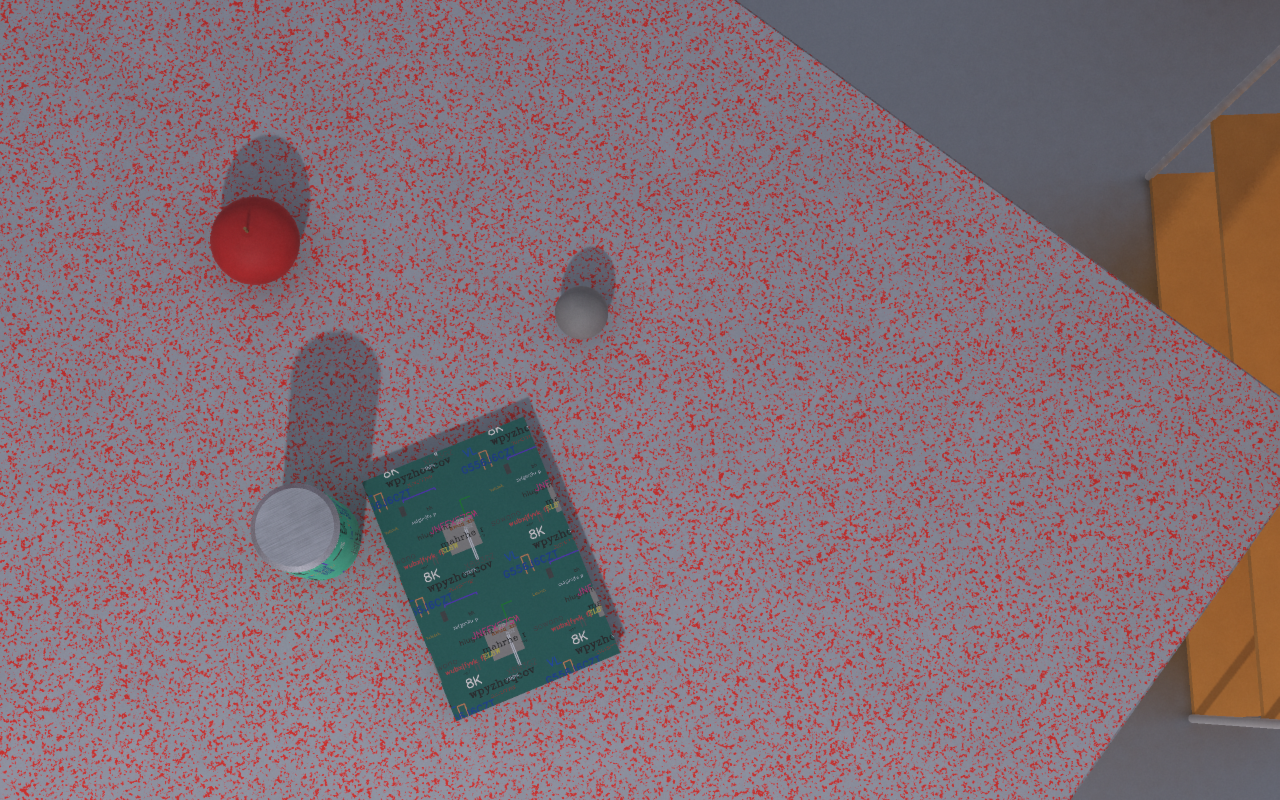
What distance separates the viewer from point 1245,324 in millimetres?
2224

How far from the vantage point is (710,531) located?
1.520 m

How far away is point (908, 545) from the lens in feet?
4.986

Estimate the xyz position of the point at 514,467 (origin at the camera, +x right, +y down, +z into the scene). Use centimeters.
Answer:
(-10.0, 5.4, 150.9)

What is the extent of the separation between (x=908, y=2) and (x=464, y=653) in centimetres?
139.9

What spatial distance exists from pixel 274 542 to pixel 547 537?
22.3cm

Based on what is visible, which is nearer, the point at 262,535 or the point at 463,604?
the point at 262,535

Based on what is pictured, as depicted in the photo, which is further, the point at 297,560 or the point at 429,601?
the point at 429,601

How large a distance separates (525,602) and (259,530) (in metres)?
0.223

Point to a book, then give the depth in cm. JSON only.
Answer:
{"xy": [490, 568], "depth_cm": 149.7}

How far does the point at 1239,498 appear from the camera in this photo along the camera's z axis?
5.013 ft

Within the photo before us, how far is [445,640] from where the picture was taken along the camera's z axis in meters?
1.488

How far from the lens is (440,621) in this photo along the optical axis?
149.1 centimetres

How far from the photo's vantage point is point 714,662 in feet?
4.936

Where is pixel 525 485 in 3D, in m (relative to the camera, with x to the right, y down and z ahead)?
(-0.091, 0.068, 1.507)

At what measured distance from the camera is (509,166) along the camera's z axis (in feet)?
5.125

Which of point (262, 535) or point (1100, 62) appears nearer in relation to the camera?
point (262, 535)

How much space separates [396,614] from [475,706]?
0.322ft
